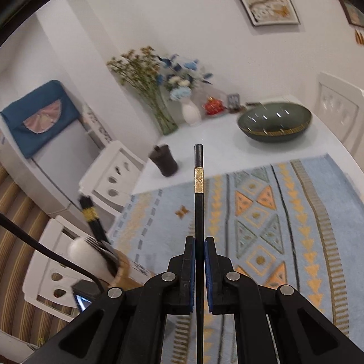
Comparing how far the white utensil located at (87,256) and the dark cup located at (164,161) are from the camera, the nearer is the white utensil.
The straight-line distance between the dark cup located at (164,161) and the white utensil located at (87,256) is 397mm.
Between the blue patterned mat located at (264,224) and the wide dark bowl located at (274,123), the nearer to the camera turns out to be the blue patterned mat.
The spot at pixel (57,145) appears at a camera distance of 880mm.
From where the picture was taken, the spot at pixel (300,267) is about 214mm away.
Of the spot at pixel (75,196) and the spot at pixel (133,223), the lower depth value goes to the spot at pixel (133,223).
Along the viewing axis, the spot at pixel (123,60) lies beyond the spot at pixel (115,334) by 594mm.
The spot at pixel (205,338) lies at roughly 197mm from the camera.
